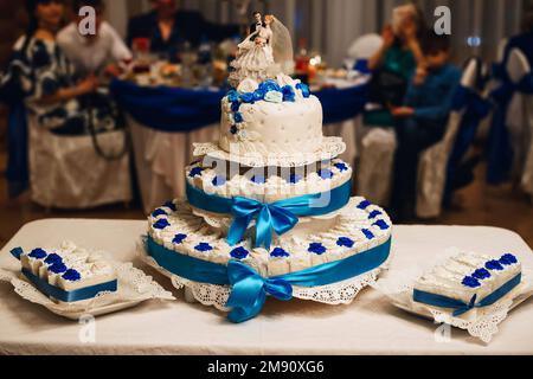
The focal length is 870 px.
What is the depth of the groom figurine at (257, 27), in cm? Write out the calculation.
Endpoints: (257, 11), (252, 39)
Physical size ≈ 9.4 cm
Apparent size = sqrt((257 - 252)^2 + (39 - 11)^2) = 28 px
Depth = focal length * physical size / apparent size = 870 * 9.4 / 28 = 292.1 cm
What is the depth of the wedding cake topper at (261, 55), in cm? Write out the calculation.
Endpoints: (259, 13), (259, 81)
Physical size ≈ 22.4 cm
Apparent size = 81 - 13 = 68 px
Depth = focal length * physical size / apparent size = 870 * 22.4 / 68 = 286.6 cm
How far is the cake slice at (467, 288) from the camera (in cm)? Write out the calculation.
Endpoints: (413, 300), (520, 263)
Physical size ≈ 34.6 cm
Apparent size = sqrt((520 - 413)^2 + (300 - 263)^2) = 113 px
Depth = focal length * physical size / apparent size = 870 * 34.6 / 113 = 266.4 cm
